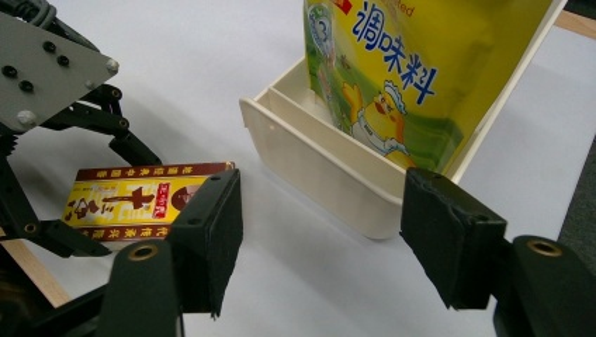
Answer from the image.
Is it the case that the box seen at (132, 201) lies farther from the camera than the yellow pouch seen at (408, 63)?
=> Yep.
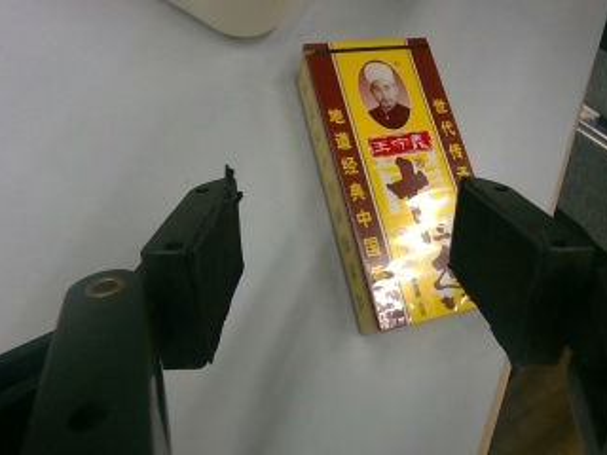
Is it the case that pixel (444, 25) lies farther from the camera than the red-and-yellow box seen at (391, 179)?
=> Yep.
